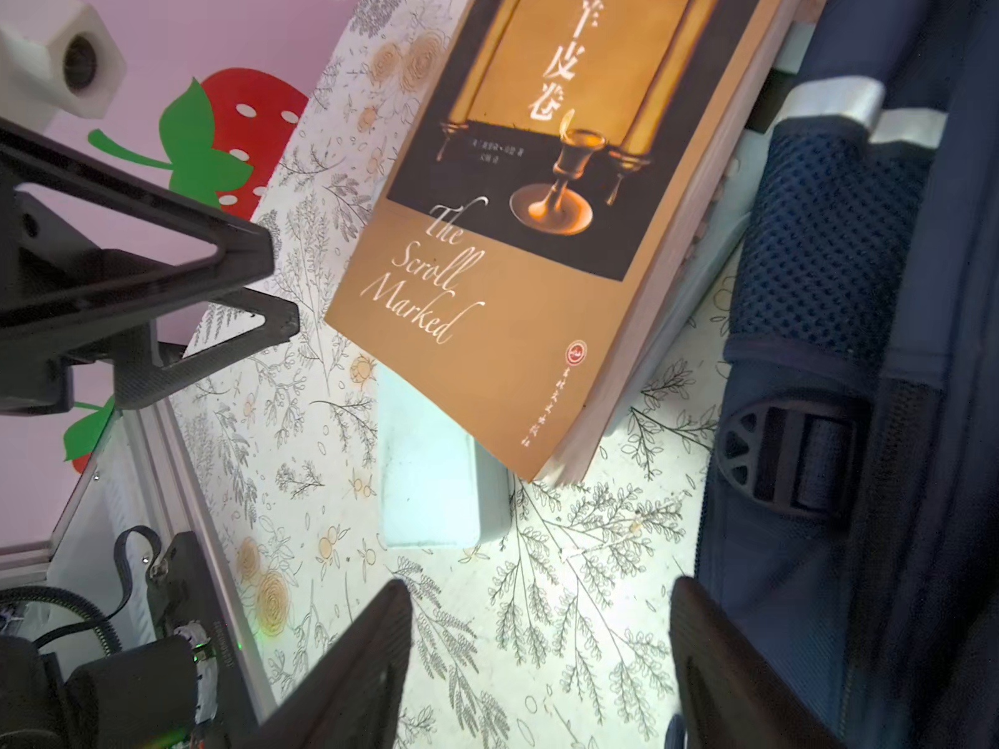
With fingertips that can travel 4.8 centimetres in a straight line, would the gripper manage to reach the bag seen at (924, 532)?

no

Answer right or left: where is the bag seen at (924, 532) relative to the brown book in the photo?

right

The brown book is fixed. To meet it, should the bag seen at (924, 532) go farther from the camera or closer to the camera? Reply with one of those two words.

farther

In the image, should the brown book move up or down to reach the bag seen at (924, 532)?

down

